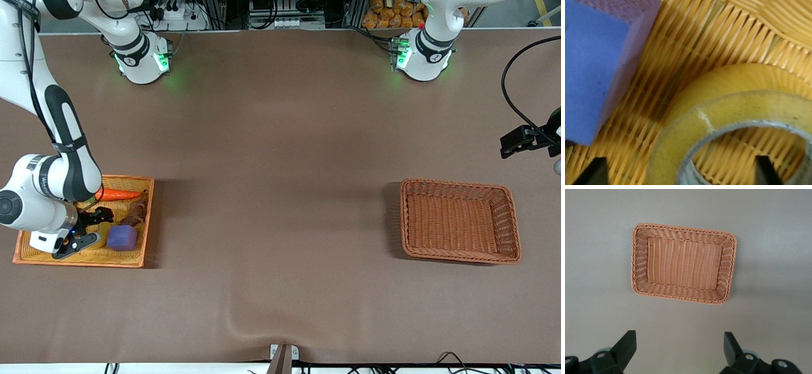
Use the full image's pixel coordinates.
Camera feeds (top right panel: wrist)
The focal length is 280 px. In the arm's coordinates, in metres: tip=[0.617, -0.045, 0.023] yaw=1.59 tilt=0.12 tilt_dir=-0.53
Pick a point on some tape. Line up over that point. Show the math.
Tape: at (757, 133)
Where the gripper would land: (682, 162)
Error right in the picture ≈ 0.045 m
Error up in the picture ≈ 0.012 m
Picture right, in the arm's axes = (cos(yaw), sin(yaw)) = (cos(1.59), sin(1.59)) = (-0.019, 1.000)
Picture up, in the arm's axes = (-sin(yaw), cos(yaw)) = (-1.000, -0.019)
Move = error right × picture right + error up × picture up = 0.045 × (-0.019, 1.000) + 0.012 × (-1.000, -0.019) = (-0.013, 0.045) m
Target = tip + move = (0.617, -0.045) + (-0.013, 0.045) = (0.604, 0.000) m
Length of the move = √((-0.013)² + 0.045²) = 0.047 m
Already lined up (within 0.02 m)? 0.047 ≥ 0.02, so no
